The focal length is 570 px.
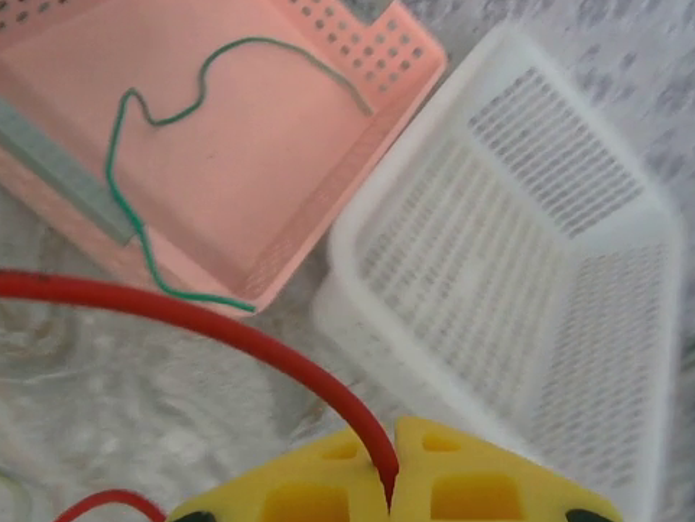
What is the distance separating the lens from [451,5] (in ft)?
1.723

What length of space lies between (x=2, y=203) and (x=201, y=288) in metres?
0.132

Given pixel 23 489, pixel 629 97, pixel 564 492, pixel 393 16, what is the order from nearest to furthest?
pixel 564 492 → pixel 23 489 → pixel 393 16 → pixel 629 97

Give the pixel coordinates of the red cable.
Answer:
(207, 321)

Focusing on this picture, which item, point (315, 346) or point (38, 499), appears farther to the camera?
point (315, 346)

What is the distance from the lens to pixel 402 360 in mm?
280

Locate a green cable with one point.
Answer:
(179, 116)

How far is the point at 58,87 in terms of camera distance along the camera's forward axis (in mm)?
340

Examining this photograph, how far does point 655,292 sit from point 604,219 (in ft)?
0.355

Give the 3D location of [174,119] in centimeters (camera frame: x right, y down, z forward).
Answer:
(-11.4, -9.3, 37.4)

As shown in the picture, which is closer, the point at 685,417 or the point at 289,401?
the point at 289,401

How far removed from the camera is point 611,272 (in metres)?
0.514

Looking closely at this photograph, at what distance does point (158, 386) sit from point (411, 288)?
19.7 cm

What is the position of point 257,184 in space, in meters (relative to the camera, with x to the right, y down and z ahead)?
(-0.061, -0.053, 0.392)

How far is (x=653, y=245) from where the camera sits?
0.504 m

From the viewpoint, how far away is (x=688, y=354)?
683 mm

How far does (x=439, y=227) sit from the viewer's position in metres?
0.475

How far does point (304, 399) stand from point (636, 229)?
1.205 ft

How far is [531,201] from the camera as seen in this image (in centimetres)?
55.6
